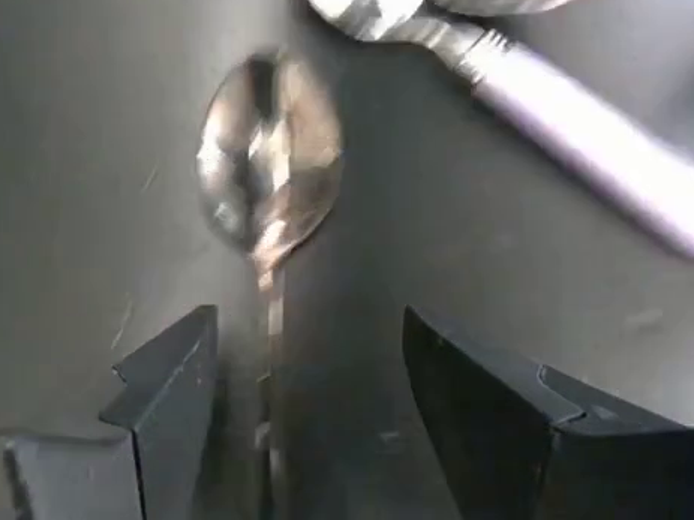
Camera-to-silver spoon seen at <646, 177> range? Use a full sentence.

The z-distance from the camera to the silver spoon seen at <646, 177> is 14.1 centimetres.

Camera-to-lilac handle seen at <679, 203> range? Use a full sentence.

The z-distance from the camera to the lilac handle is 13.9 centimetres.

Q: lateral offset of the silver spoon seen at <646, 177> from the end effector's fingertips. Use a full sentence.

To be in line with the silver spoon seen at <646, 177>, the fingertips should slide 9.7 centimetres right.

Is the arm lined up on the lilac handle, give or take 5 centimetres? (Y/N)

N

